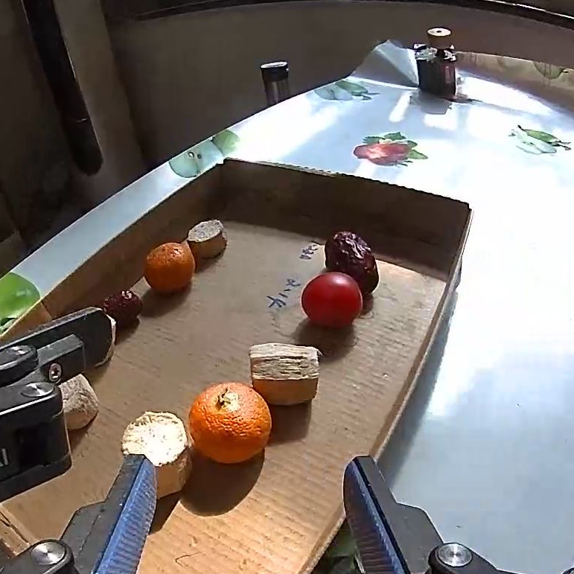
Can I get the width of the orange seen at (226,418) (cm)? Answer: 3.5 cm wide.
Let's figure out how wide the beige chunk seen at (284,374) is. In cm, please. Answer: 3.1 cm
Find the depth of the beige chunk seen at (284,374). In cm, please. Answer: Close to 20.3 cm.
